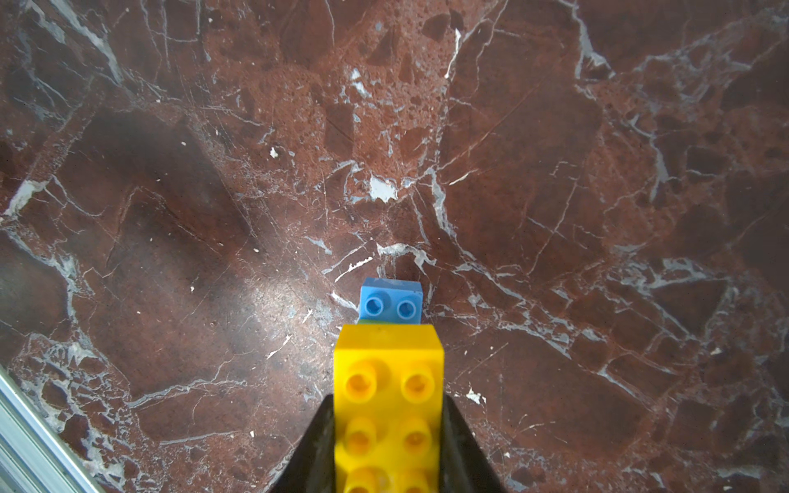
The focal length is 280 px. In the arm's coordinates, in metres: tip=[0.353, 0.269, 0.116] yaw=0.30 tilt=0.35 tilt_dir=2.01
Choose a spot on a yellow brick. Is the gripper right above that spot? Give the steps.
Yellow brick: at (387, 358)
Spot straight below the gripper: (387, 406)
Gap right in the picture: about 0.001 m
Gap up in the picture: about 0.023 m
Picture right, in the arm's axes = (cos(yaw), sin(yaw)) = (cos(0.30), sin(0.30)) = (0.955, 0.296)
Picture up, in the arm's axes = (-sin(yaw), cos(yaw)) = (-0.296, 0.955)
Move = gap right * picture right + gap up * picture up = 0.001 * (0.955, 0.296) + 0.023 * (-0.296, 0.955) = (-0.006, 0.022) m
Target = tip + move = (0.353, 0.269) + (-0.006, 0.022) = (0.347, 0.291) m
Distance to move = sqrt((-0.006)^2 + 0.022^2) = 0.023 m
Lined up (within 0.02 m)? 0.023 >= 0.02, so no
